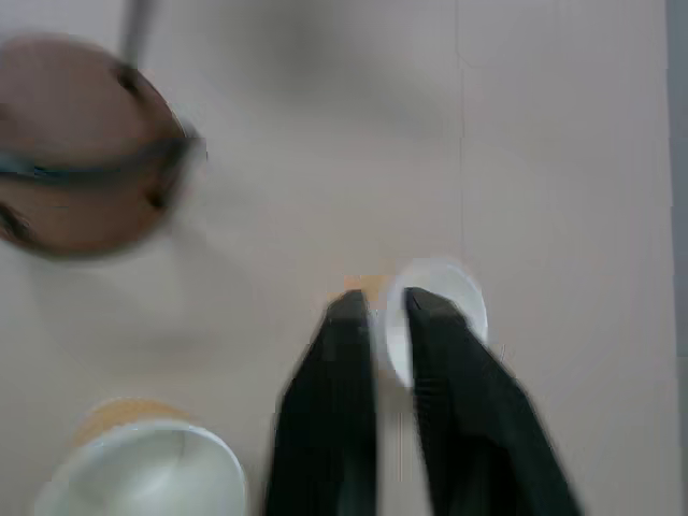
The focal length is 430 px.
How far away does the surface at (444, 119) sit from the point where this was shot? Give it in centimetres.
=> 37.1
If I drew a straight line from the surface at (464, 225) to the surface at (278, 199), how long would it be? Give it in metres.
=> 0.180
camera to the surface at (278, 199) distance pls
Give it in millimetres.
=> 283
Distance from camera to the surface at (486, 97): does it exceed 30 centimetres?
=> yep
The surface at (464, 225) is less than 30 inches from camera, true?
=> yep
